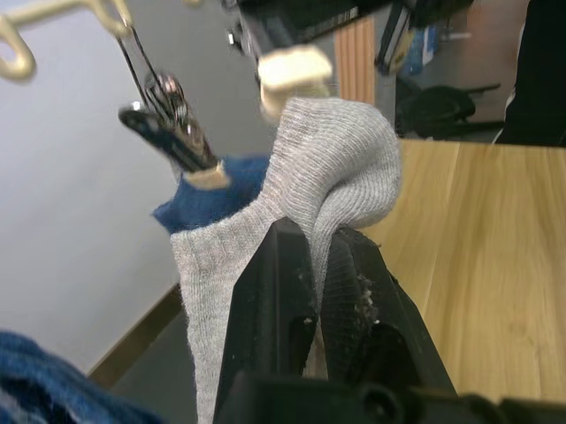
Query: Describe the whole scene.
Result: A black gripper holds a pale knitted cloth item that looks like a sock, near a hanging rack with clips. A piece of dark blue fabric hangs just behind it, and more blue fabric shows at the lower left edge. A light wooden surface fills the right side, with a pale grey wall on the left and some blurry dark items in the background.
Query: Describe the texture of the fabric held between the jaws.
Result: Finely knitted and flecked
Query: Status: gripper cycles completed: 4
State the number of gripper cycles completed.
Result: The gripper has completed 4 cycles.
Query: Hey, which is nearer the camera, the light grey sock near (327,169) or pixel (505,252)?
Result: the light grey sock near (327,169)
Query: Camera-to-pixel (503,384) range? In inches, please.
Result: 9.3 inches
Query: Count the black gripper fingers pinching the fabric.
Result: Two fingers
